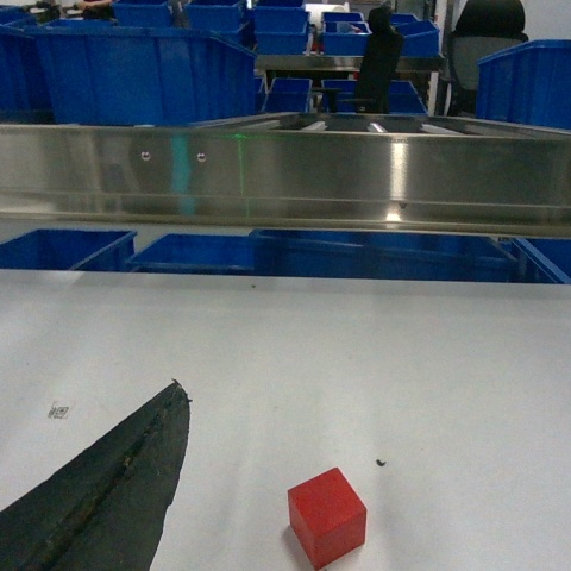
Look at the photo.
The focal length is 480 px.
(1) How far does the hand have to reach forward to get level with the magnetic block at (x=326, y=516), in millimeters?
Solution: 94 millimeters
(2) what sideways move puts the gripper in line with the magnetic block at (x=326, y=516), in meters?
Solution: left: 0.02 meters
